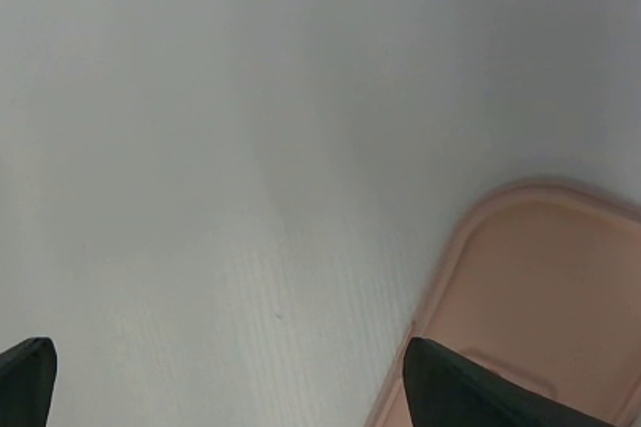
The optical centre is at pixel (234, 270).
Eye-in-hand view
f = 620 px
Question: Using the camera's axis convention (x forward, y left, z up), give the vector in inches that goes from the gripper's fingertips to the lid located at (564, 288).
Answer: (4.8, -5.8, 0.5)

